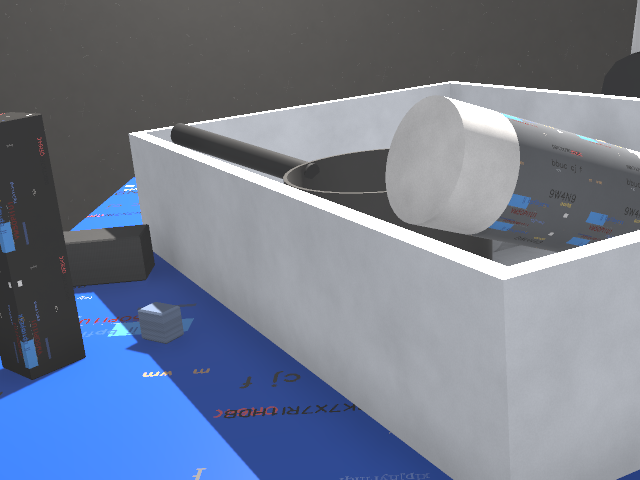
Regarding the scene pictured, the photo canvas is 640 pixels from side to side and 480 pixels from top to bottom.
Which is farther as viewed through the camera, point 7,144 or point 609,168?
point 7,144

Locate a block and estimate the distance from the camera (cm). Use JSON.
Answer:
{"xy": [160, 322], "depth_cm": 65.2}

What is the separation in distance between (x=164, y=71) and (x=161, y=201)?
2.354 meters

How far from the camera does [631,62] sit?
99.6cm

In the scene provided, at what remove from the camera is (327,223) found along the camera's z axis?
20.33 inches

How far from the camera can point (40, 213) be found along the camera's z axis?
0.604 m

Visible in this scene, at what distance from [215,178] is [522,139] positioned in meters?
0.265

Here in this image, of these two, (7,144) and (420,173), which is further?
(7,144)

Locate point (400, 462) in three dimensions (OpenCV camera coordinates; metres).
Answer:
(0.043, 0.118, 0.467)

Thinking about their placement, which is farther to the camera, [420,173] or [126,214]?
[126,214]

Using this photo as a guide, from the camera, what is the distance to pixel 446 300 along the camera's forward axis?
1.367 feet

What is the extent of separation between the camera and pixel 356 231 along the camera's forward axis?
19.10 inches

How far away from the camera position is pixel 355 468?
46.6cm

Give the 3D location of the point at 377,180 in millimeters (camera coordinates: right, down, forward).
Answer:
(53, -55, 805)

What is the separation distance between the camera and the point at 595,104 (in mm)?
838

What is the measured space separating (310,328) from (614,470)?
0.214m

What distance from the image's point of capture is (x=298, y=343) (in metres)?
0.597

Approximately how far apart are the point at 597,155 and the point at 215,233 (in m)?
0.310
